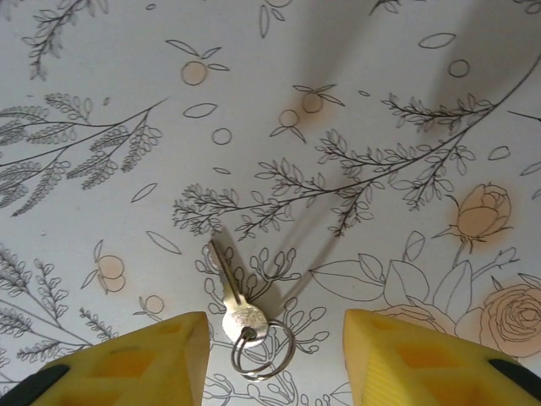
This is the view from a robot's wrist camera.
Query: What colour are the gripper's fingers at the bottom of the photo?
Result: The gripper's fingers are yellow.
Query: Report the depth value at the tablecloth @ 338,127. (in centimeters)
Result: 10.8 centimeters.
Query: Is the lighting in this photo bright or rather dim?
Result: The lighting is rather dim, with soft shadows falling across the surface.
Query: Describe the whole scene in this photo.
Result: A metal key on a ring lies on a pale surface printed with line-drawn branches, leaves and peach-tinted flowers. Two gripper fingers reach in from the bottom edge, one on each side of the key.
